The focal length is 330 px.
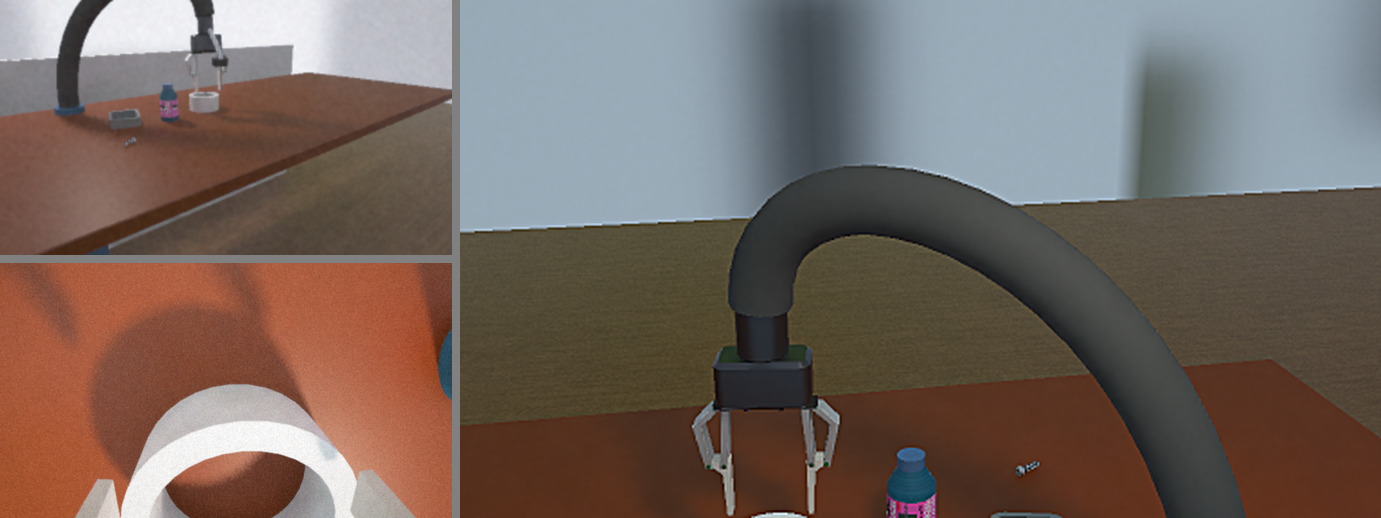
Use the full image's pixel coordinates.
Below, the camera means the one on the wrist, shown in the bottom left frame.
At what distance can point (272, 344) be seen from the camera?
149 mm

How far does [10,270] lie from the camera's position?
13.0 cm

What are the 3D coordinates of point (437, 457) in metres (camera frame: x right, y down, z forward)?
(0.135, 0.043, 0.174)

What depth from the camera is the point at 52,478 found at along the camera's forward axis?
0.163 m

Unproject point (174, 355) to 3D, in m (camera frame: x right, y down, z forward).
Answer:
(-0.024, -0.016, 0.148)

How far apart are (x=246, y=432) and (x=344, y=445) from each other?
82 millimetres

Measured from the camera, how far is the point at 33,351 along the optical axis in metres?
0.143

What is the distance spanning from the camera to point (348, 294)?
145 millimetres

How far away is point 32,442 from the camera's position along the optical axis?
0.156 m

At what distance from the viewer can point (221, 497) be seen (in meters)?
0.171

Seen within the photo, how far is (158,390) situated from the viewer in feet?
0.499

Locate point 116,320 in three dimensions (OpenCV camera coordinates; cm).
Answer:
(-5.1, -3.2, 14.2)

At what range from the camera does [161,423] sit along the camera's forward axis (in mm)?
142
